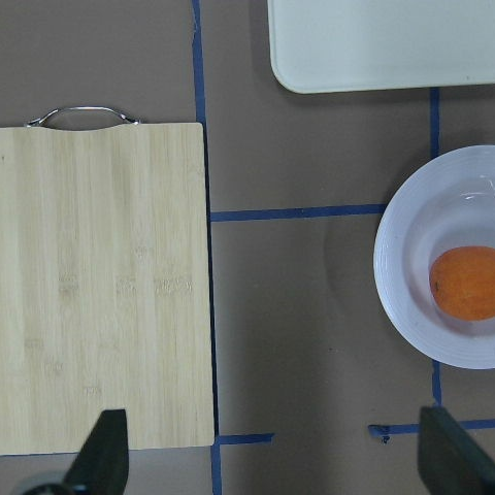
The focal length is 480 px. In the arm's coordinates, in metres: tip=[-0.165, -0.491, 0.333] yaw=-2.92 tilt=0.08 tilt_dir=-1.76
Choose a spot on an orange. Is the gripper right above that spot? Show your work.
Orange: pixel (472, 278)
Going straight down, the gripper lands at: (235, 292)
Offset right in the picture: about 0.219 m
Offset up in the picture: about 0.017 m
Picture right, in the arm's axes = (cos(yaw), sin(yaw)) = (cos(-2.92), sin(-2.92)) = (-0.976, -0.220)
Picture up, in the arm's axes = (-sin(yaw), cos(yaw)) = (0.220, -0.976)
Move = offset right * picture right + offset up * picture up = 0.219 * (-0.976, -0.220) + 0.017 * (0.220, -0.976) = (-0.210, -0.065) m
Goal = tip + move = (-0.165, -0.491) + (-0.210, -0.065) = (-0.375, -0.556) m
Distance to move = sqrt((-0.210)^2 + (-0.065)^2) = 0.220 m
Lined up (within 0.02 m)? 0.220 >= 0.02, so no
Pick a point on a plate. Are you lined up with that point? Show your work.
Plate: pixel (491, 196)
Going straight down, the gripper lands at: (235, 292)
Offset right in the picture: about 0.262 m
Offset up in the picture: about 0.096 m
Picture right, in the arm's axes = (cos(yaw), sin(yaw)) = (cos(-2.92), sin(-2.92)) = (-0.976, -0.220)
Picture up, in the arm's axes = (-sin(yaw), cos(yaw)) = (0.220, -0.976)
Move = offset right * picture right + offset up * picture up = 0.262 * (-0.976, -0.220) + 0.096 * (0.220, -0.976) = (-0.235, -0.151) m
Goal = tip + move = (-0.165, -0.491) + (-0.235, -0.151) = (-0.400, -0.642) m
Distance to move = sqrt((-0.235)^2 + (-0.151)^2) = 0.279 m
Lined up (within 0.02 m)? 0.279 >= 0.02, so no
